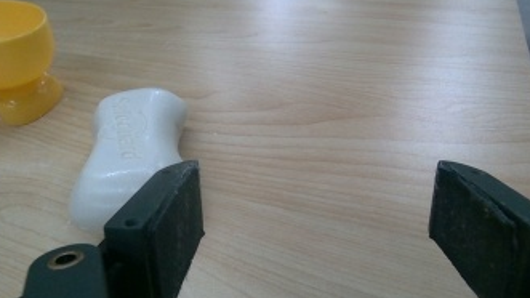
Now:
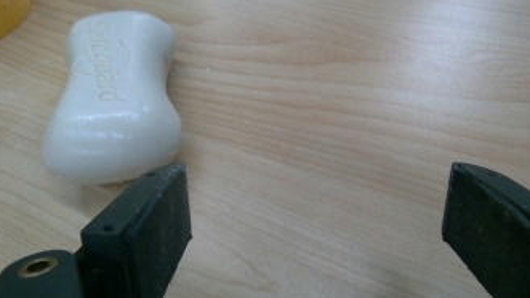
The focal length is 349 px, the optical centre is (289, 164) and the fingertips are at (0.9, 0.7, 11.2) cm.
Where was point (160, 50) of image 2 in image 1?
[174, 117]
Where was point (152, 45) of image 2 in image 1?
[167, 114]
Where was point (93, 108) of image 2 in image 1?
[115, 165]
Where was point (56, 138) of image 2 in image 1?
[82, 193]
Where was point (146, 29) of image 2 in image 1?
[161, 101]
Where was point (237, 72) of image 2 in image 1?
[241, 134]
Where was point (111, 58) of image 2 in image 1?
[131, 125]
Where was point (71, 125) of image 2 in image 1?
[95, 181]
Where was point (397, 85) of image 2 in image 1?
[385, 136]
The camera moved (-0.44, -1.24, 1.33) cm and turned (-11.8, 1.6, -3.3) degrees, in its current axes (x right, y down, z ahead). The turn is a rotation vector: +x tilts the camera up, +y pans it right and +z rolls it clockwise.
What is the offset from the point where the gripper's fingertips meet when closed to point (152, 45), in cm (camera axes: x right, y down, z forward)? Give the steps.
Match in image 1: (167, 114)
Lens distortion: small
With the camera's turn undone = (167, 114) rotated by (11.8, -1.6, 3.3) degrees = (154, 28)
Parallax in y = 28 - 45 = -17 px
Pixels from centre = 28 - 164 = -136 px
Depth = (focal length * move down - pixels from centre * move ahead) / parallax = (349 * (-1.24) - (-136) * 1.33) / (-17) = (-432.76 - (-180.88)) / (-17) = -251.88 / (-17) = 14.8 cm
Right of the camera = (x - centre x) * depth / focal length = (152 - 289) * 14.8 / 349 = -5.8 cm
Down from the camera = (y - centre y) * depth / focal length = (45 - 164) * 14.8 / 349 = -5.0 cm
Offset = (right, down, depth) - fingertips = (-5.8, -5.0, 14.8) - (0.9, 0.7, 11.2) = (-6.7, -5.7, 3.6) cm
Between the fingers? no
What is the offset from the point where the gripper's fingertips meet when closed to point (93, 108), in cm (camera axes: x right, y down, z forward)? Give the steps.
Match in image 1: (115, 165)
Lens distortion: small
With the camera's turn undone = (115, 165) rotated by (11.8, -1.6, 3.3) degrees = (101, 81)
Parallax in y = 81 - 108 = -27 px
Pixels from centre = 81 - 164 = -83 px
Depth = (focal length * move down - pixels from centre * move ahead) / parallax = (349 * (-1.24) - (-83) * 1.33) / (-27) = (-432.76 - (-110.39)) / (-27) = -322.37 / (-27) = 11.9 cm
Right of the camera = (x - centre x) * depth / focal length = (93 - 289) * 11.9 / 349 = -6.7 cm
Down from the camera = (y - centre y) * depth / focal length = (108 - 164) * 11.9 / 349 = -1.9 cm
Offset = (right, down, depth) - fingertips = (-6.7, -1.9, 11.9) - (0.9, 0.7, 11.2) = (-7.6, -2.6, 0.7) cm
Between the fingers? no
